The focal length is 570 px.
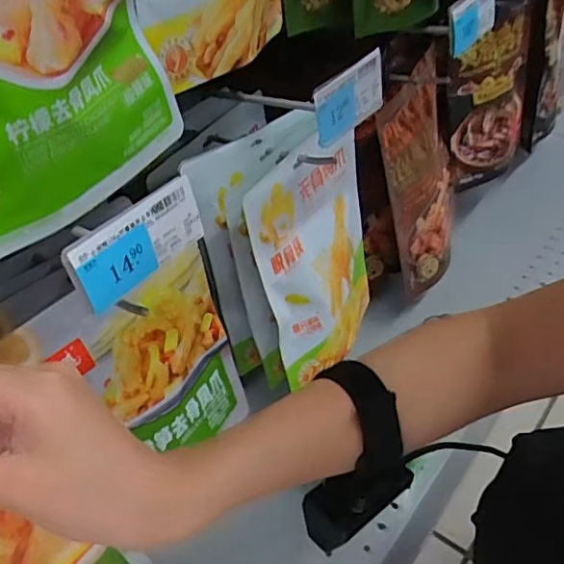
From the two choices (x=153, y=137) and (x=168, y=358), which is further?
(x=168, y=358)

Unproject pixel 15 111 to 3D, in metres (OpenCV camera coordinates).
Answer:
(-0.131, -0.084, 0.280)

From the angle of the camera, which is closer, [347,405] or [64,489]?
[64,489]

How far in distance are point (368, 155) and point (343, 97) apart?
0.193 meters

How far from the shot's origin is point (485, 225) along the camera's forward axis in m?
0.874

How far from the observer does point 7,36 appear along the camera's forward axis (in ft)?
0.874

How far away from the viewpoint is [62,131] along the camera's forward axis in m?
0.302

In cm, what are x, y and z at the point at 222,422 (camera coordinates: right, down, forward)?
(-5.6, 13.2, 53.6)

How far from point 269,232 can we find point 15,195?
0.687ft

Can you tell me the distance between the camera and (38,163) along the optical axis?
0.988ft

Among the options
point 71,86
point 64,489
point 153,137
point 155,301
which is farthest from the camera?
point 155,301

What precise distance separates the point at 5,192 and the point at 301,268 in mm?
266

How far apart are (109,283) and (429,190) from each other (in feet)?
1.482

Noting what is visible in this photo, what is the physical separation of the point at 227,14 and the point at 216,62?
3.2 cm

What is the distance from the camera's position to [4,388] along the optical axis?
0.723ft

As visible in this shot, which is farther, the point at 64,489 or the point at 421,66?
the point at 421,66

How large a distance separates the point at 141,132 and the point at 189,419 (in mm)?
250

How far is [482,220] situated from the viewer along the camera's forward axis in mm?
879

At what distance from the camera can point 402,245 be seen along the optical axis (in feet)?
2.173

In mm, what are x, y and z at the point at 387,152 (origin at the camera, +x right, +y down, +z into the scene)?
(104, -128, 565)

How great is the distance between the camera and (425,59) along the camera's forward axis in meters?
0.591

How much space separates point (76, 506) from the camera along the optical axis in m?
0.223

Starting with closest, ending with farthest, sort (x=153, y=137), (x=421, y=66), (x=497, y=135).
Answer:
(x=153, y=137) < (x=421, y=66) < (x=497, y=135)
